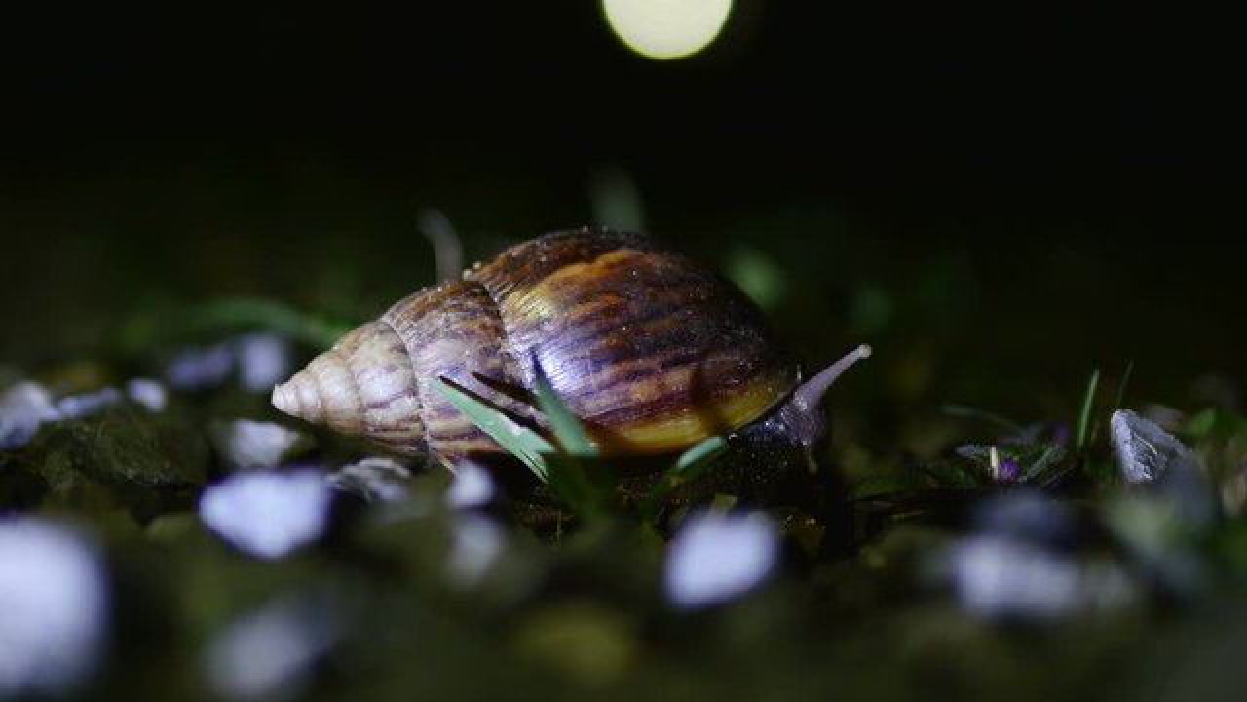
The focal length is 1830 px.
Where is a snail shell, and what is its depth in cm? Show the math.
Location: (577, 334)
Edges: (273, 392), (768, 334)
Size in pixels = sqrt((768 - 273)^2 + (392 - 334)^2) = 498 px
Physical size ≈ 7.2 cm
Distance from the camera = focal length * physical size / size in pixels = 1830 * 7.2 / 498 = 26.5 cm
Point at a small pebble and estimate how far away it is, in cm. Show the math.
Location: (269, 509)
Edges: (199, 515), (330, 506)
Size in pixels = sqrt((330 - 199)^2 + (515 - 506)^2) = 131 px
Physical size ≈ 1.6 cm
Distance from the camera = focal length * physical size / size in pixels = 1830 * 1.6 / 131 = 22.4 cm
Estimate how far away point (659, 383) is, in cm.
25.7
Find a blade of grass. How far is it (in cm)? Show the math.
Location: (501, 428)
Edges: (437, 379), (548, 465)
Size in pixels = sqrt((548 - 437)^2 + (465 - 379)^2) = 140 px
Physical size ≈ 1.9 cm
Distance from the camera = focal length * physical size / size in pixels = 1830 * 1.9 / 140 = 24.8 cm
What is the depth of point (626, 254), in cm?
26.7
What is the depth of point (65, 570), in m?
0.194
